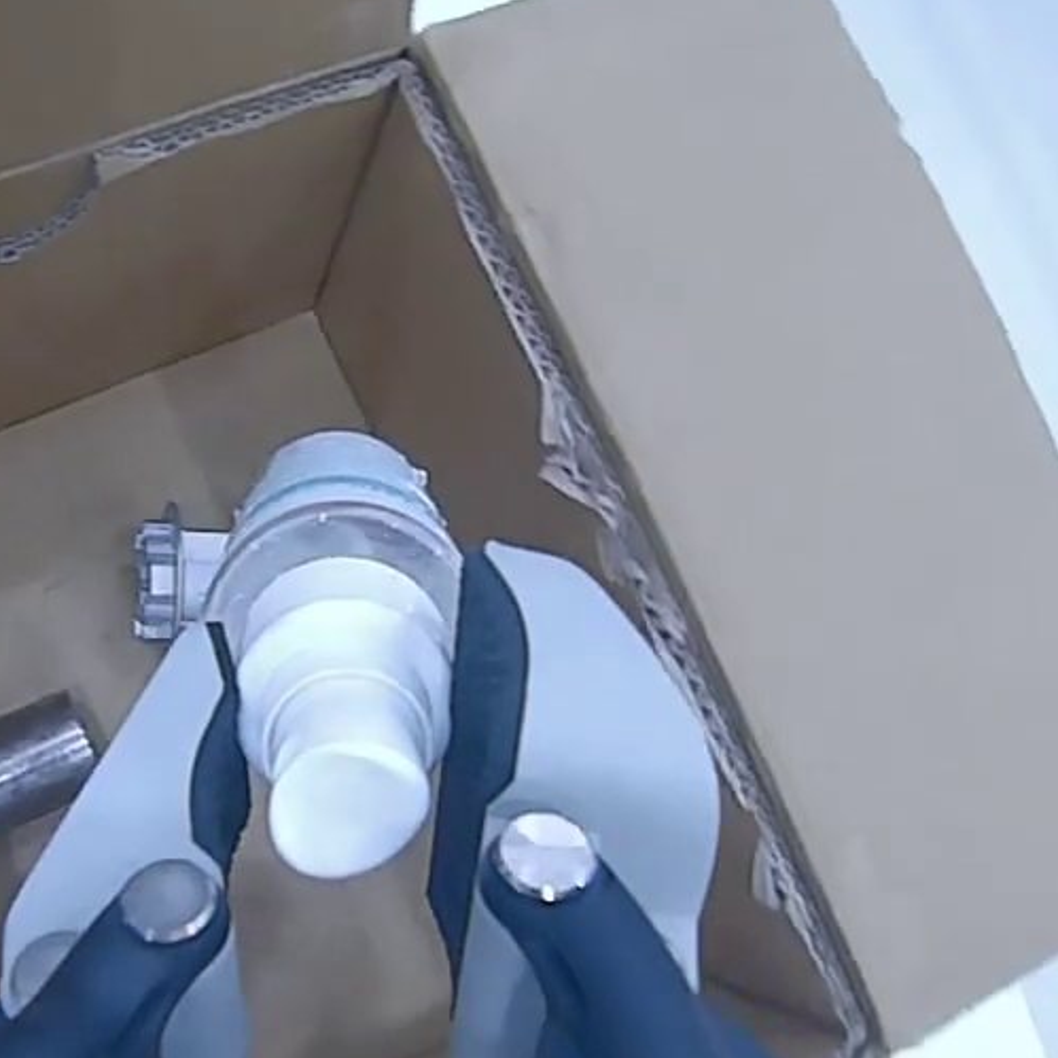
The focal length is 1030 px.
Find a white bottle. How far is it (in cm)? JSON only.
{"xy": [336, 590], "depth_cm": 11.8}
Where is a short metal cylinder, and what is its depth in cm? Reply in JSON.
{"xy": [24, 762], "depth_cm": 34.3}
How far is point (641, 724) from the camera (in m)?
0.101
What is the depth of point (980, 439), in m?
0.287
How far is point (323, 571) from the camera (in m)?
0.120
